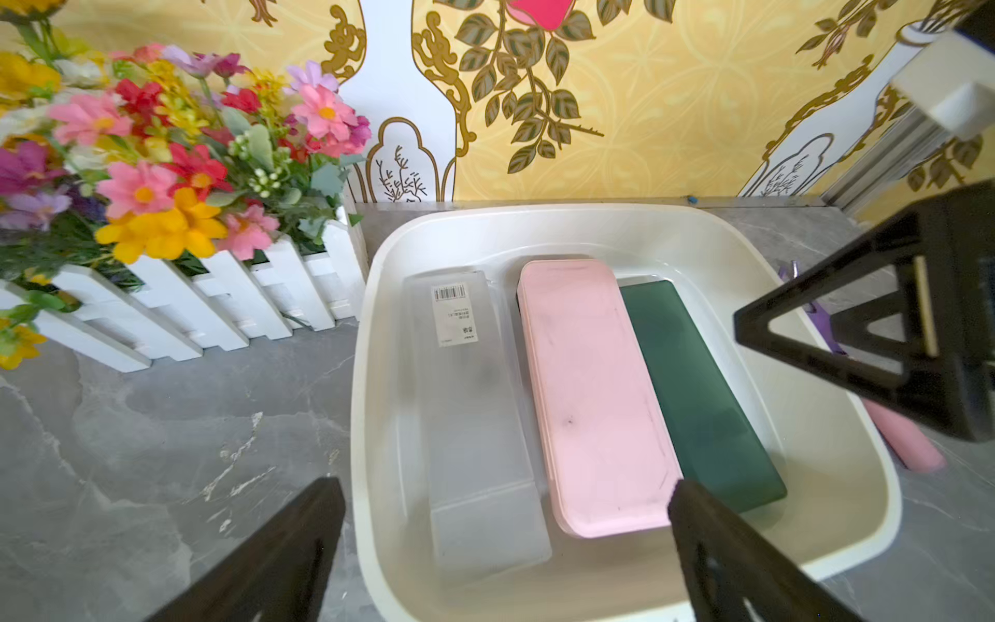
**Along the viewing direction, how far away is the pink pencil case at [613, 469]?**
The camera is 23.2 cm from the pink pencil case.

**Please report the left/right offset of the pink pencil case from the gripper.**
Probably 7.5 cm right.

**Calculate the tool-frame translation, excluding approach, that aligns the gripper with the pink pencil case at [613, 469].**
In the gripper's frame, pointing the fingers straight at the pink pencil case at [613, 469] calls for a shift of 7.5 cm right and 11.1 cm down.

